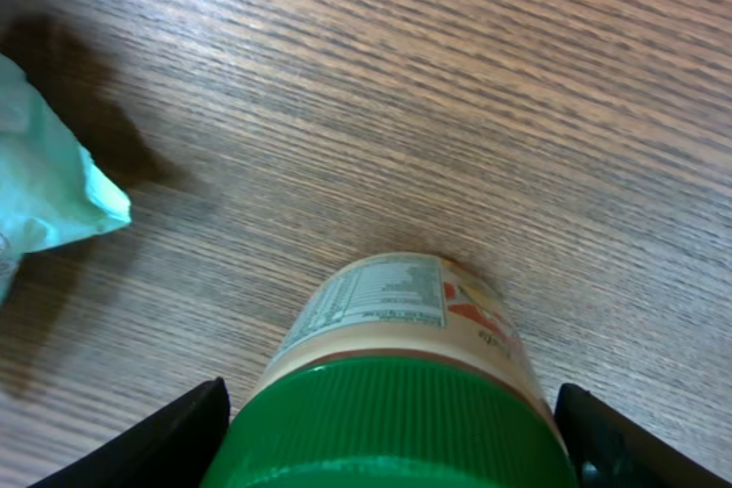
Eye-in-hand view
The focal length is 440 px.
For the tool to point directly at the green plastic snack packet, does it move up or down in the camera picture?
Up
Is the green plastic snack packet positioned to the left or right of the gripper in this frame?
Left
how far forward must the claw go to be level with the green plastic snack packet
2.4 centimetres
